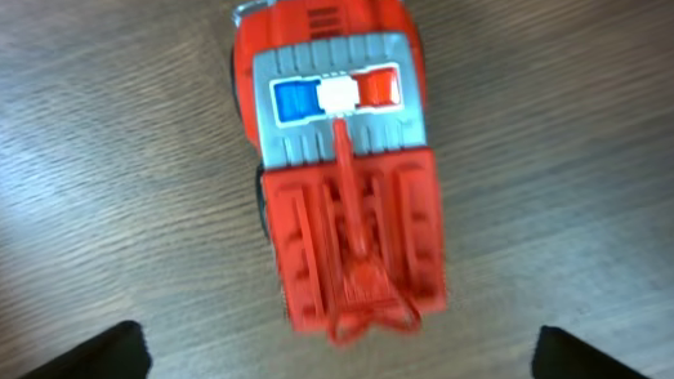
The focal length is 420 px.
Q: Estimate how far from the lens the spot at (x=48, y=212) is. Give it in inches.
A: About 6.8 in
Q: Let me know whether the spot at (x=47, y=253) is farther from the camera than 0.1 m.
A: Yes
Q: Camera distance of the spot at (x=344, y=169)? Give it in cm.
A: About 10.1 cm
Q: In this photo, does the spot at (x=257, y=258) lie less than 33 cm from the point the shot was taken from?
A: Yes
